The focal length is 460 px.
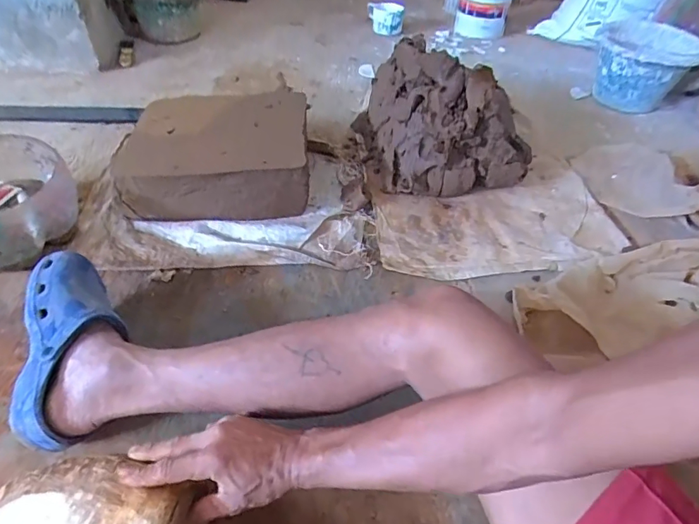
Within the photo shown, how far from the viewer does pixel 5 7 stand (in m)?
1.112

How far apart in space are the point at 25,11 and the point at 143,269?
0.861 metres

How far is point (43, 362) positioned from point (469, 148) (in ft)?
2.390

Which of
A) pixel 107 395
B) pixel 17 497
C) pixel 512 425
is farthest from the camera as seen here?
pixel 107 395

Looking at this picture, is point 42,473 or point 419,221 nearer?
point 42,473

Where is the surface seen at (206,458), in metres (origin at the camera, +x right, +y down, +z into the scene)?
(-0.133, 0.182, 0.424)

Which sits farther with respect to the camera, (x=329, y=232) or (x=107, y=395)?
(x=329, y=232)

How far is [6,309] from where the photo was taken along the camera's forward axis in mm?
692

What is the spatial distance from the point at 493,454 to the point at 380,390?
5.87 inches

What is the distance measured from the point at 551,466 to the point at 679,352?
5.28 inches

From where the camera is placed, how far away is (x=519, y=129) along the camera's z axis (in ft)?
3.455

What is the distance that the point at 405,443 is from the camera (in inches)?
16.07

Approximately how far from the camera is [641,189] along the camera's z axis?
0.876m

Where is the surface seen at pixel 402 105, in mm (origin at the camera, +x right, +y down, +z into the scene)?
(104, -305, 890)

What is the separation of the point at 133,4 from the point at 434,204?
3.565ft

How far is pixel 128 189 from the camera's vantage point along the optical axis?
2.494ft

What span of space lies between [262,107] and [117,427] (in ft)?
1.982

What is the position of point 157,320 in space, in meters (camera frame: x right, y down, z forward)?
(-0.294, 0.090, 0.701)

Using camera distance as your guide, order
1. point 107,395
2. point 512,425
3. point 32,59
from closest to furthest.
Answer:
1. point 512,425
2. point 107,395
3. point 32,59

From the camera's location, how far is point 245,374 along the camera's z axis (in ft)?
1.653

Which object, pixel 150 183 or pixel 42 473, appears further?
pixel 150 183

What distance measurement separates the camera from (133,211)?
81.8 centimetres

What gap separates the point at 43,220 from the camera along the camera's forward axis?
72.5cm
